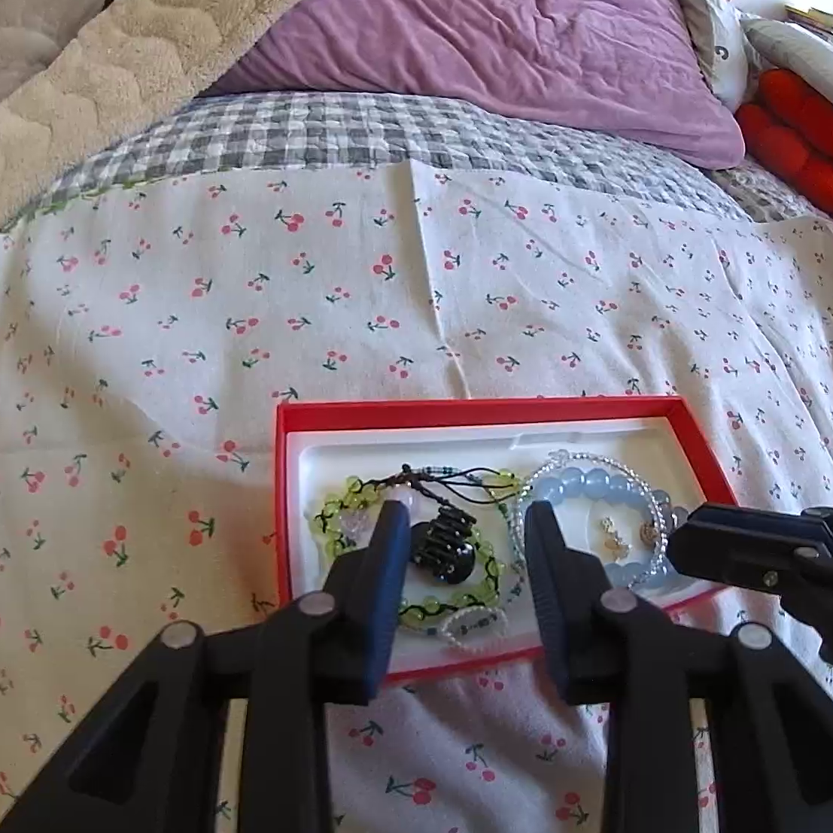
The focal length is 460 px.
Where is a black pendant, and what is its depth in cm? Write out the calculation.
Location: (444, 549)
Edge pixels: (443, 506), (443, 581)
Apparent size = 581 - 506 = 75 px
True size ≈ 2.4 cm
Depth = focal length * true size / apparent size = 460 * 2.4 / 75 = 14.7 cm
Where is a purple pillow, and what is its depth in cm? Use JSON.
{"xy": [531, 22], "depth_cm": 43.3}
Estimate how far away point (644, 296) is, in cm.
31.4
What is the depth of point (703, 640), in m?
0.067
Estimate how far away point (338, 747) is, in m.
0.124
